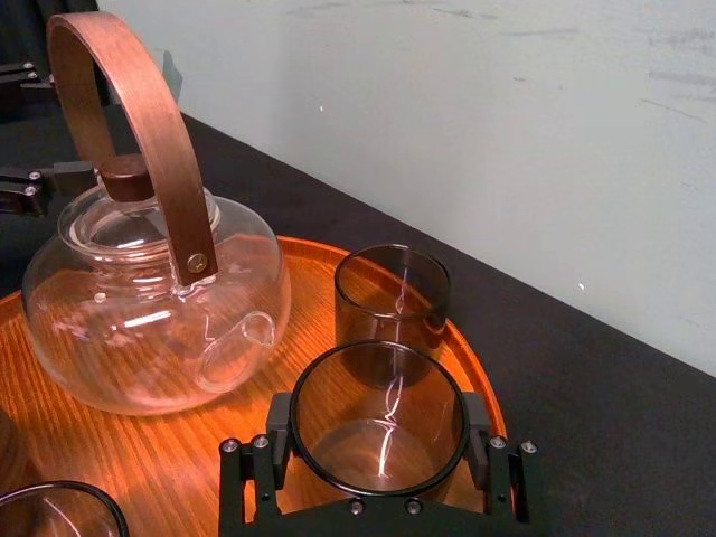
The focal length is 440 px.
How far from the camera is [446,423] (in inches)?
6.99

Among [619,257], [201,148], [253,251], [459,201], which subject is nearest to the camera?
[253,251]

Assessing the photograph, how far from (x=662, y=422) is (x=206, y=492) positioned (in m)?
0.257

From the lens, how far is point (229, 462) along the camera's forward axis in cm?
14.5

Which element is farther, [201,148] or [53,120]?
[53,120]

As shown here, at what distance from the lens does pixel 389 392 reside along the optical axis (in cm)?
19.6

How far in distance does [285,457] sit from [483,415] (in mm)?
74

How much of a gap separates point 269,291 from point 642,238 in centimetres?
24.8

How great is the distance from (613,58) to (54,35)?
0.986 feet

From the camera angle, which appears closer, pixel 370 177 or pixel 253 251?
pixel 253 251

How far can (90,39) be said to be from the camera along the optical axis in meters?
0.166

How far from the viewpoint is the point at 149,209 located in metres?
0.226

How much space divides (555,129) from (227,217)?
0.230 meters

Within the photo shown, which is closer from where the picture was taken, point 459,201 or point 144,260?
point 144,260

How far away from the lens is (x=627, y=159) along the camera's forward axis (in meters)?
0.282

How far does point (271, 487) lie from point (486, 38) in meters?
0.319

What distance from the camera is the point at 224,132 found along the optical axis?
63.3 centimetres

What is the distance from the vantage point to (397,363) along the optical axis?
0.623 feet

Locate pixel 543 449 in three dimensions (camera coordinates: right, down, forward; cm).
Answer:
(10.0, 9.5, 24.0)

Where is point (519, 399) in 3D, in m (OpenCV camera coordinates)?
(0.097, 0.076, 0.267)

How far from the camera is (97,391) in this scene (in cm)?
21.9

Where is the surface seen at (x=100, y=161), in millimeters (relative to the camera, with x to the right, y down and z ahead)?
(-154, -67, 258)

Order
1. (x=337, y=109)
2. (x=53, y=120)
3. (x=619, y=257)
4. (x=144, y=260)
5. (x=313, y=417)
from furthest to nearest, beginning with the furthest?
(x=53, y=120), (x=337, y=109), (x=619, y=257), (x=144, y=260), (x=313, y=417)
